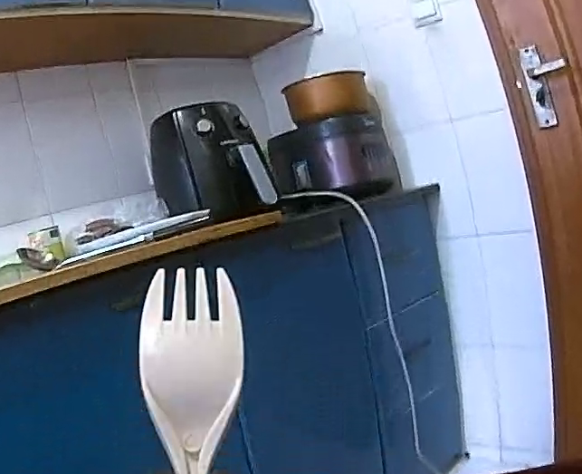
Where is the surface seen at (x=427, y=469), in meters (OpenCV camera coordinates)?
(0.383, 0.593, 1.358)

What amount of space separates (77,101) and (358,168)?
2.366ft

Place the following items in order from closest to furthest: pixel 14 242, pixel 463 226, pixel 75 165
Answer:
1. pixel 14 242
2. pixel 75 165
3. pixel 463 226

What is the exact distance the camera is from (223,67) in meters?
1.69

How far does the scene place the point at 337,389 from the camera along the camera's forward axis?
43.77 inches

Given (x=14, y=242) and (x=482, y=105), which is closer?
(x=14, y=242)

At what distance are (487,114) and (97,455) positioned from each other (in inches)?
45.79

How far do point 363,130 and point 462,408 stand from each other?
0.82 m

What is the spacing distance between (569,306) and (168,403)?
1241 millimetres

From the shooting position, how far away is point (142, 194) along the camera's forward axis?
1.42 m

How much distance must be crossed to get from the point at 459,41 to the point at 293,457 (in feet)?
3.49

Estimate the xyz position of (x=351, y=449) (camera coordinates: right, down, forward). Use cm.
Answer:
(14.1, 44.6, 112.8)

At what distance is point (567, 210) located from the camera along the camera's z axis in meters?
1.14

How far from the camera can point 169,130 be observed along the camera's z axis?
1.21 meters

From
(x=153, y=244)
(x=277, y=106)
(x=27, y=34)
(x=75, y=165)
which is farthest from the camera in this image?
(x=277, y=106)

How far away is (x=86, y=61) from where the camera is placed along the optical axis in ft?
4.39

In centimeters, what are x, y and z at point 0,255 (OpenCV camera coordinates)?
(-64.4, 2.2, 112.4)

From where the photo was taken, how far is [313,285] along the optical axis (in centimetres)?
109.1

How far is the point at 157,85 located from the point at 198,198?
0.51m

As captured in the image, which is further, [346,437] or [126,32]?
[126,32]

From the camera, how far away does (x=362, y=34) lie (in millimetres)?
1499

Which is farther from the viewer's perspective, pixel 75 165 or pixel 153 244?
pixel 75 165

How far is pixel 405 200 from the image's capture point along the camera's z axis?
1375 mm
